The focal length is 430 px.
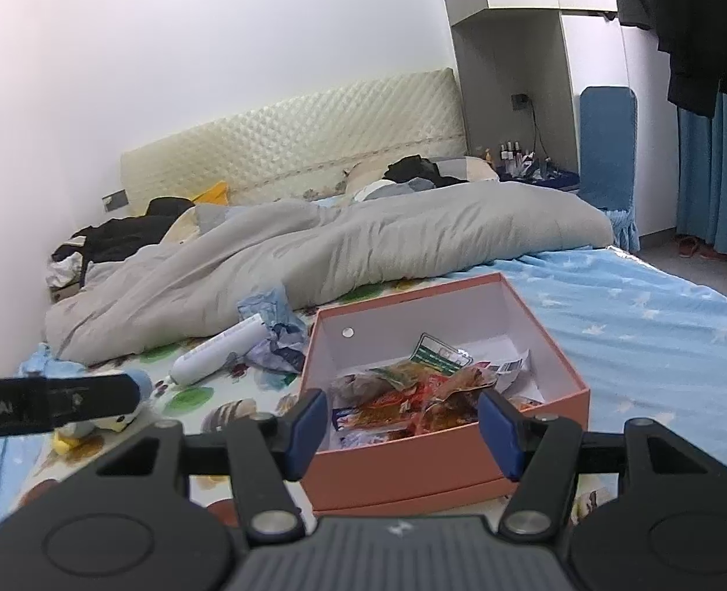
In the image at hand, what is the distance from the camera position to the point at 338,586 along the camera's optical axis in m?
0.045

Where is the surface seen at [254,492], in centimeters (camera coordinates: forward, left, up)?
(6.6, 1.9, -3.3)

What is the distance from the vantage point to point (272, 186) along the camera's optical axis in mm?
2107

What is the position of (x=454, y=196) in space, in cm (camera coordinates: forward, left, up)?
(117.5, -25.2, 27.9)

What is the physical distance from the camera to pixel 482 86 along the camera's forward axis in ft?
6.646

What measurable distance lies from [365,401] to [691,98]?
1366mm

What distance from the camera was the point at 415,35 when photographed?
1.965 m

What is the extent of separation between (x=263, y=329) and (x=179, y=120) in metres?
1.763

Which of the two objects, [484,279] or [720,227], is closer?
[484,279]

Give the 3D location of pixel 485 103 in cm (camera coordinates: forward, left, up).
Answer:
(206.2, -62.8, 101.9)

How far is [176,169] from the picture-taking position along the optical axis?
6.641ft

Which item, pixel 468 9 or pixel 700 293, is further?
pixel 468 9

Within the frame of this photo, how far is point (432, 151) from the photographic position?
2.114 meters

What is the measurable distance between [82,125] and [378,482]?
2.513 meters

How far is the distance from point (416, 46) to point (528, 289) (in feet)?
5.734

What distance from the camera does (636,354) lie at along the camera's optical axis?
0.557 m

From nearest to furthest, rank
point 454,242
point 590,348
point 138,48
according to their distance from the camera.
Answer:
1. point 590,348
2. point 454,242
3. point 138,48

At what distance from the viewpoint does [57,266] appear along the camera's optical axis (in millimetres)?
1825

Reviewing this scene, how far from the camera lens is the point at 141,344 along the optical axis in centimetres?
94.2

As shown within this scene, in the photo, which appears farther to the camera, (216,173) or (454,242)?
(216,173)

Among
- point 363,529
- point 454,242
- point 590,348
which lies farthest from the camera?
point 454,242

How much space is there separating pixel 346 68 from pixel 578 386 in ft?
6.815

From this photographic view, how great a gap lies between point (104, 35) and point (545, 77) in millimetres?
2391
